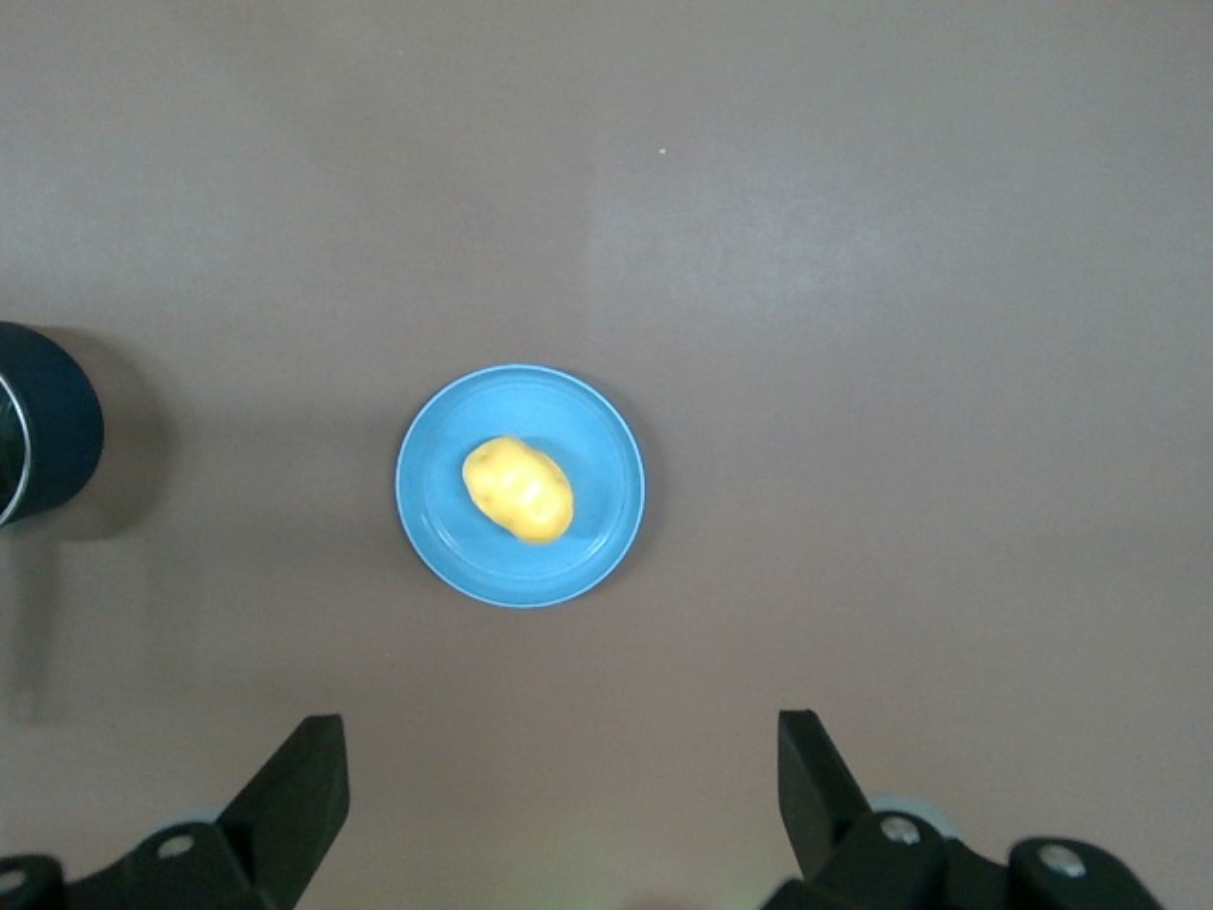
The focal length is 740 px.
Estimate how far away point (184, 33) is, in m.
0.54
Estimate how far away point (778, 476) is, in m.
0.60
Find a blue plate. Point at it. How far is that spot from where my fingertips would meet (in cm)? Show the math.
Where the fingertips would meet: at (563, 725), depth ~ 16.4 cm
Blue plate: at (541, 406), depth ~ 57.8 cm
Forward = object depth - fingertip depth = 57.8 - 16.4 = 41.4 cm
Right of the fingertips ~ -4.4 cm
Down from the fingertips ~ -10.0 cm
Distance = sqrt(forward**2 + right**2 + down**2) = sqrt(41.4**2 + (-4.4)**2 + (-10.0)**2) = 42.8 cm
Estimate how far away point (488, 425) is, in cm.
58.2
